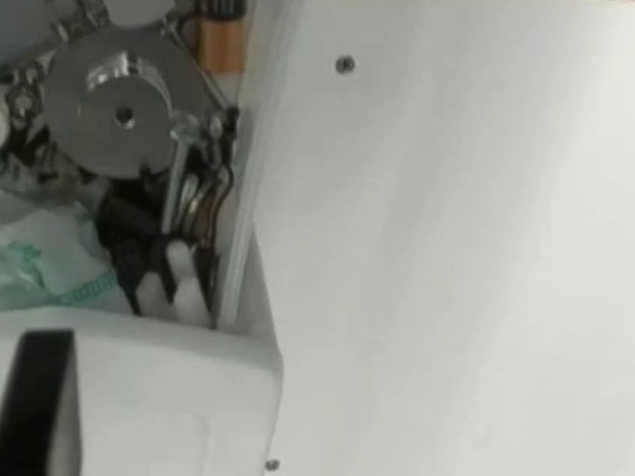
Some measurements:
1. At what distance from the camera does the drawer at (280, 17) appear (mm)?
274 millimetres from the camera.
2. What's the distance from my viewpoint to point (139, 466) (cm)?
Its depth is about 30.9 centimetres.
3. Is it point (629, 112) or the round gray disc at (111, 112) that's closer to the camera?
The round gray disc at (111, 112), it seems.
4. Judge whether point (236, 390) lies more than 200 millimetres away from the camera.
yes
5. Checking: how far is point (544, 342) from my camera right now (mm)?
Roughly 537 millimetres from the viewpoint.
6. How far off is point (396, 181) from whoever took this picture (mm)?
Roughly 471 millimetres.
